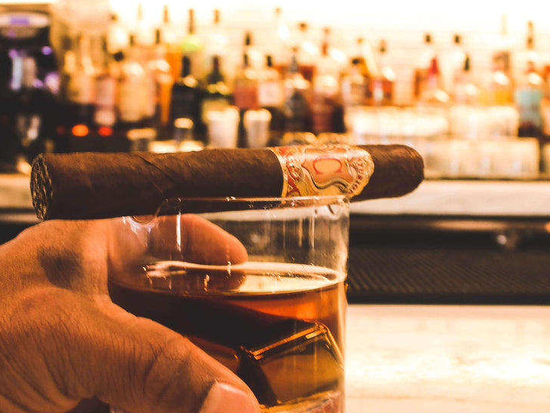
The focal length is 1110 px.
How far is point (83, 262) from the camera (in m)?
0.400
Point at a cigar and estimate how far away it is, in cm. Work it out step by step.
Location: (218, 177)
Edge pixels: (30, 188), (422, 164)
Span in pixels = √((422 − 30)² + (188 − 164)²) = 393 px
Actual span ≈ 13.5 cm
Distance from the camera = focal length × actual span / span in pixels = 1110 × 13.5 / 393 = 38.1 cm
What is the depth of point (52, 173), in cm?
35.7
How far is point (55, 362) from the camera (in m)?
0.384
